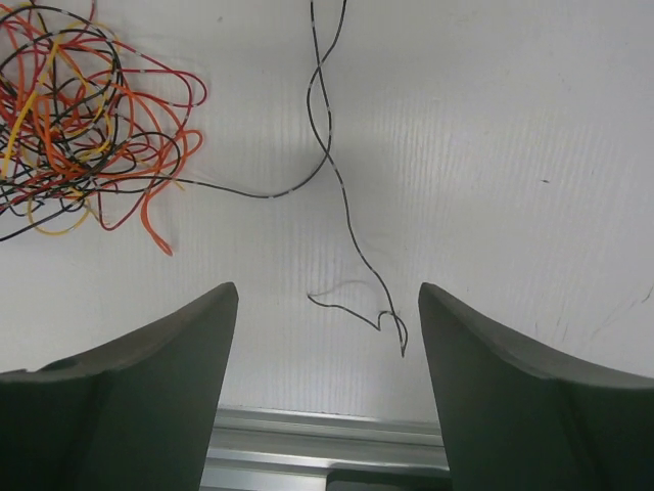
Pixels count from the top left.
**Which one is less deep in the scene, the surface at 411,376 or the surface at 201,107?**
the surface at 201,107

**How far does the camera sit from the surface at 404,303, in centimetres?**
27.9cm

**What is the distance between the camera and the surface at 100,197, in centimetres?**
26.2cm

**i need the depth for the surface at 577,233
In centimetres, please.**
26.5cm

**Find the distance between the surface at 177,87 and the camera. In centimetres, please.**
24.4cm

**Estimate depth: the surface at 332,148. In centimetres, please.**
25.2cm

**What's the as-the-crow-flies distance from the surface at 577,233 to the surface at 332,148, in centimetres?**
17.0cm

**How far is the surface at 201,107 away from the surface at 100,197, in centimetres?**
9.1cm

